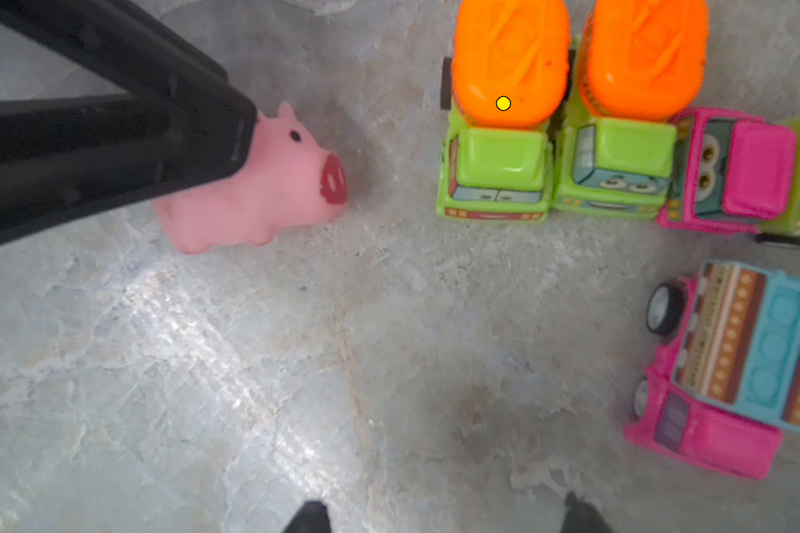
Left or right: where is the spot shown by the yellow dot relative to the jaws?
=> It's right for the spot shown by the yellow dot.
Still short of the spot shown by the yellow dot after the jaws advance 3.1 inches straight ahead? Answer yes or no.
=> no
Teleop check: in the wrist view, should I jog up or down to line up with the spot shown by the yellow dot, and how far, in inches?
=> Jog 2.3 inches up.
